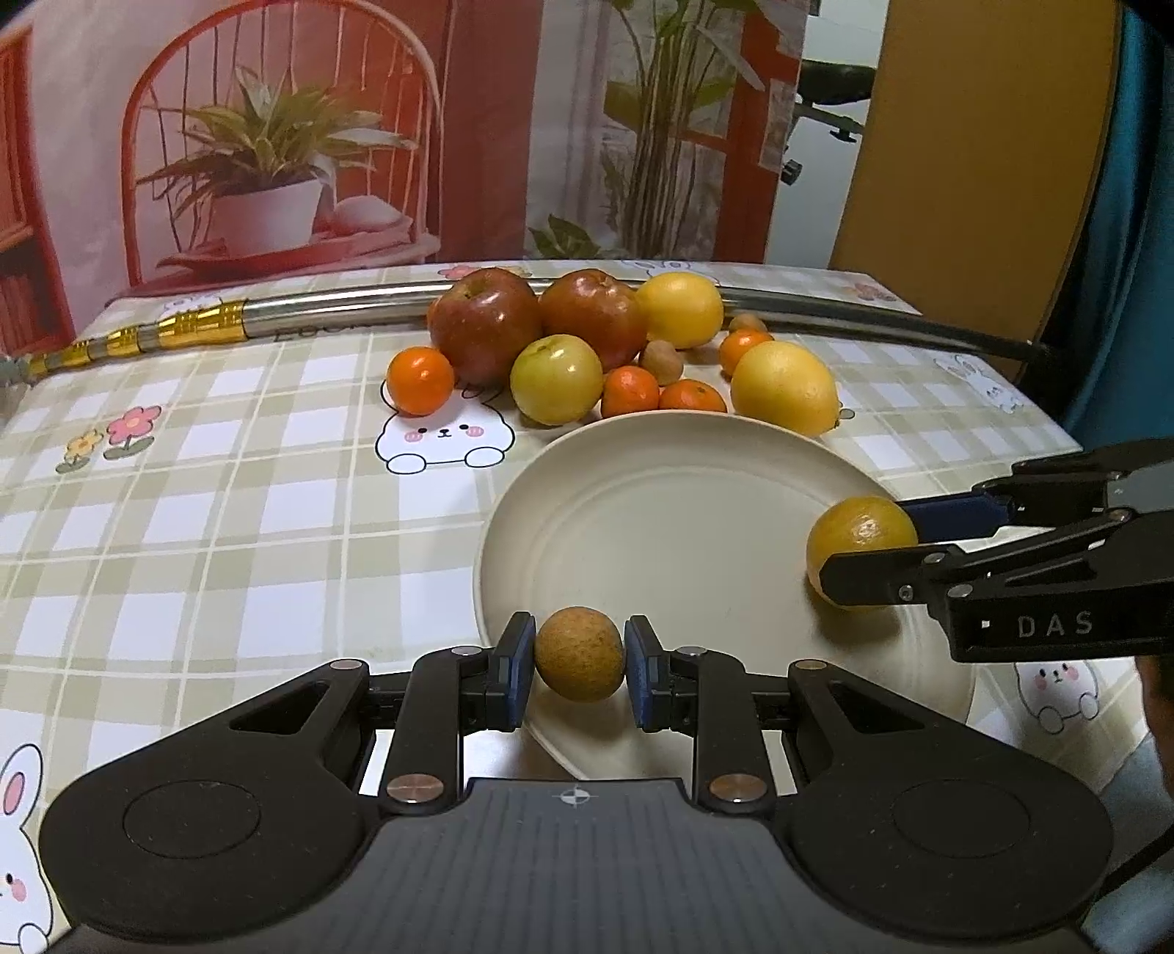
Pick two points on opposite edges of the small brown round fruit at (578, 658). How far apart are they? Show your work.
Actual span ≈ 2.5 cm
Opposite edges: (578, 607), (578, 701)
Span in the image = 701 − 607 = 94 px
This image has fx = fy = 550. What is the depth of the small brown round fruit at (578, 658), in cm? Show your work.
Depth = focal length × actual span / span in the image = 550 × 2.5 / 94 = 14.6 cm
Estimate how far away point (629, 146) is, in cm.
60.7
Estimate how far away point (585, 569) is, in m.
0.211
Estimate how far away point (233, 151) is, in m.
0.446
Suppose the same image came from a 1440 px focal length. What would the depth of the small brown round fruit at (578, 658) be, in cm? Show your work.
Depth = focal length × actual span / span in the image = 1440 × 2.5 / 94 = 38.3 cm
